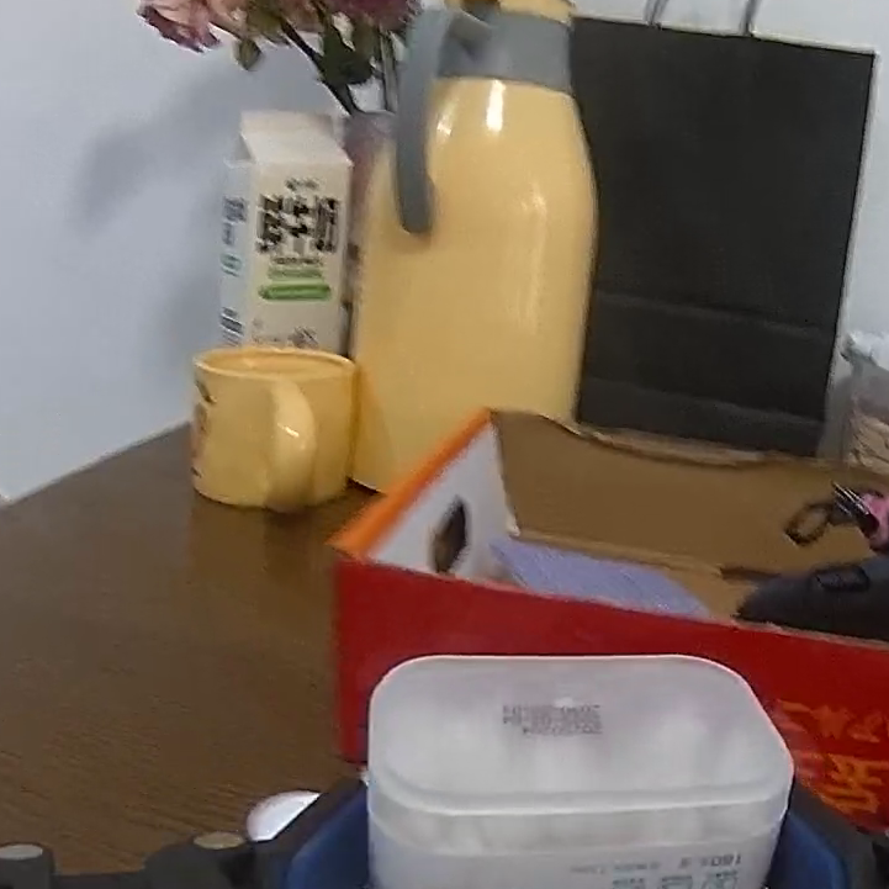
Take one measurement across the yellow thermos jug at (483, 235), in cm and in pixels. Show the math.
Physical size ~ 13.6 cm
Edges: (364, 224), (594, 247)
Size in pixels = sqrt((594 - 364)**2 + (247 - 224)**2) = 231 px
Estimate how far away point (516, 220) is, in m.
0.48
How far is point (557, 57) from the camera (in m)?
0.49
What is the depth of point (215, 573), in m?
0.41
